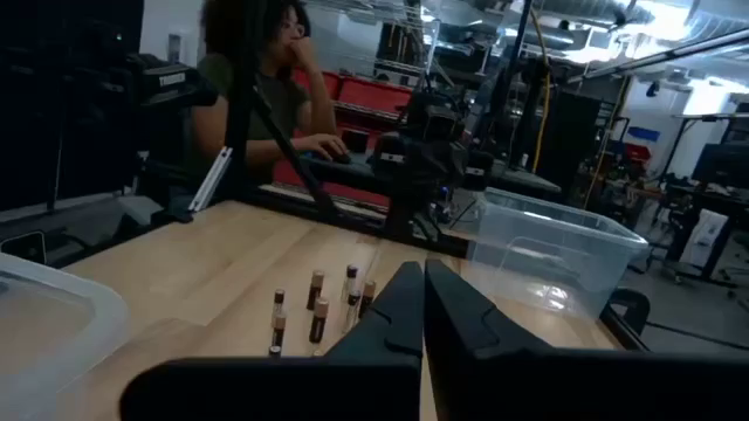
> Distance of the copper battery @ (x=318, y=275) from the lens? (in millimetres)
Roughly 458 mm from the viewpoint.
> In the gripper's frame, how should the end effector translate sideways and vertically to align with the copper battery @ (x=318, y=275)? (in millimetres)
It's 81 mm left and 175 mm down in the gripper's frame.
